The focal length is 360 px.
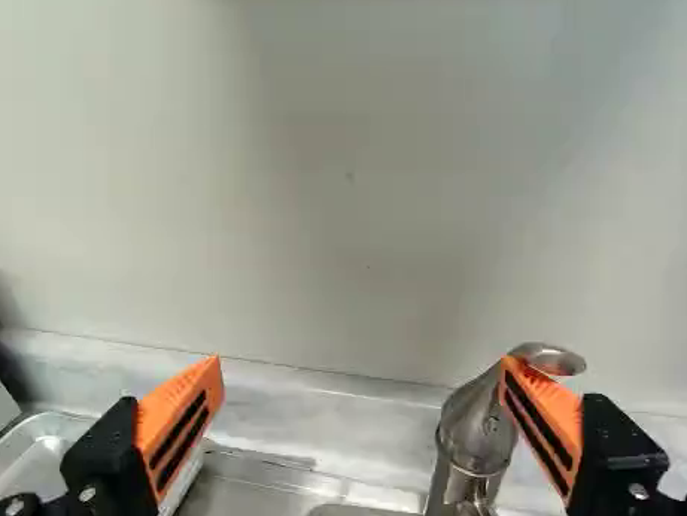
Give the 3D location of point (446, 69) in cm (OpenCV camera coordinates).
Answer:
(6.5, -11.8, 22.8)

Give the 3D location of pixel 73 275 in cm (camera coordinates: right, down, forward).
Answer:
(-28.2, 1.9, 38.2)

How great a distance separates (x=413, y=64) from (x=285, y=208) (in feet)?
0.454

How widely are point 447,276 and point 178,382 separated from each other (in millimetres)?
214

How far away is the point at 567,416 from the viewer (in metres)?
0.121

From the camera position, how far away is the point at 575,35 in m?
0.206

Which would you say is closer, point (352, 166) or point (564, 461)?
point (564, 461)

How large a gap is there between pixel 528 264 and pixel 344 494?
28.4 cm

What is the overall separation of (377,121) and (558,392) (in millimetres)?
198

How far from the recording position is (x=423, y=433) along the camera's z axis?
0.341m

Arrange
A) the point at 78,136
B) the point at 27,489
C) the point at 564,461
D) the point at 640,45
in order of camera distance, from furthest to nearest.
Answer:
the point at 27,489 → the point at 78,136 → the point at 640,45 → the point at 564,461

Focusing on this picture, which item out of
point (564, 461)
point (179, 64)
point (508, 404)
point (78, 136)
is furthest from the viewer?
point (78, 136)

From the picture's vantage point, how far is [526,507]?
0.322m

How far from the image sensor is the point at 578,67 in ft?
0.696

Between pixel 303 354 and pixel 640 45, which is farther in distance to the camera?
pixel 303 354

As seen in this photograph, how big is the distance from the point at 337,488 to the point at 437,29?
0.401 meters

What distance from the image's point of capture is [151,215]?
12.83 inches

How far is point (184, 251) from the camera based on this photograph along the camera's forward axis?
0.337 metres

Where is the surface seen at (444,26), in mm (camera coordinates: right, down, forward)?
(61, -138, 219)

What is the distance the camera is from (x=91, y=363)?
407 mm

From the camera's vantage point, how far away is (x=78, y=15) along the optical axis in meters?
0.262

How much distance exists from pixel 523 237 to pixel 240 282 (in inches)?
9.77

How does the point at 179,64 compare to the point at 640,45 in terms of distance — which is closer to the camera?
the point at 640,45
